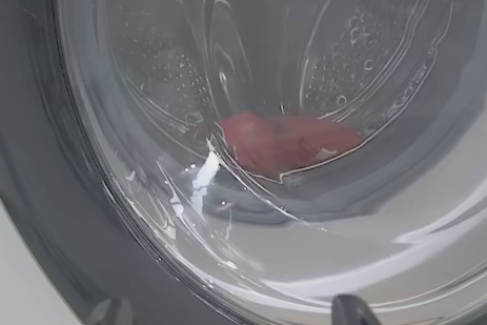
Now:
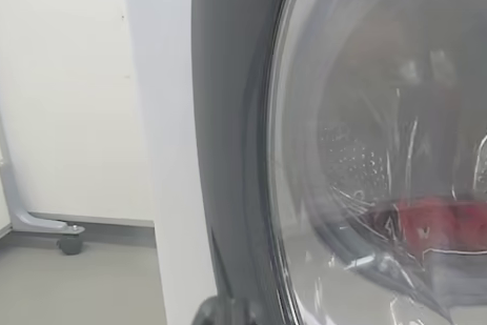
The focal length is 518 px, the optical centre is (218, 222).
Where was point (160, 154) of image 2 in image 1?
out of view
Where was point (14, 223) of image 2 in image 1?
out of view
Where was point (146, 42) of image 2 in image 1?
out of view
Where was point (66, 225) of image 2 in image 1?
out of view
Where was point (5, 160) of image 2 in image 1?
out of view
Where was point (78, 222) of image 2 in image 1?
out of view
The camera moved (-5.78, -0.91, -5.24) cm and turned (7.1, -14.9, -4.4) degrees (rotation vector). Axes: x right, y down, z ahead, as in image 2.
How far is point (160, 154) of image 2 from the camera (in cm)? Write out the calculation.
Match in image 1: out of view, so can't triangulate
Depth ≈ 44.9 cm
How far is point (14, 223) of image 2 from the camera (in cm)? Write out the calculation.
Match in image 1: out of view, so can't triangulate
Depth ≈ 120.3 cm
